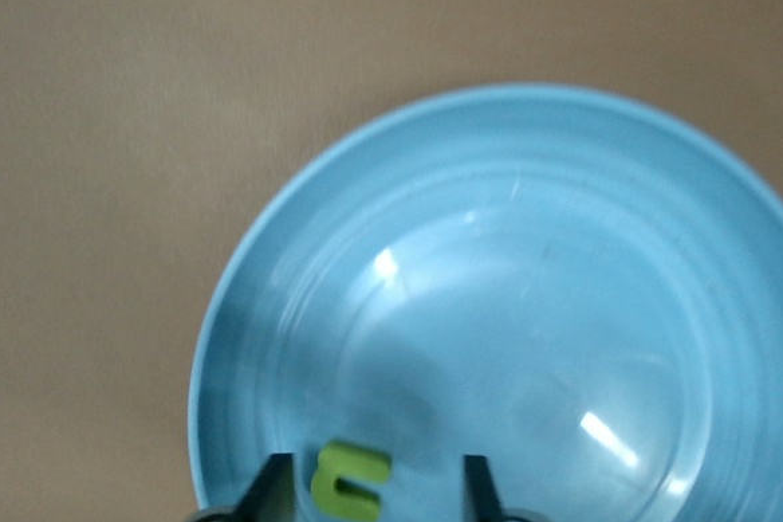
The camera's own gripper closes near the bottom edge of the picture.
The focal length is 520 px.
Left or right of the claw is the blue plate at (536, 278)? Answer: Confirmed: right.
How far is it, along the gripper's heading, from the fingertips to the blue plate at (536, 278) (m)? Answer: The blue plate at (536, 278): 0.017m.
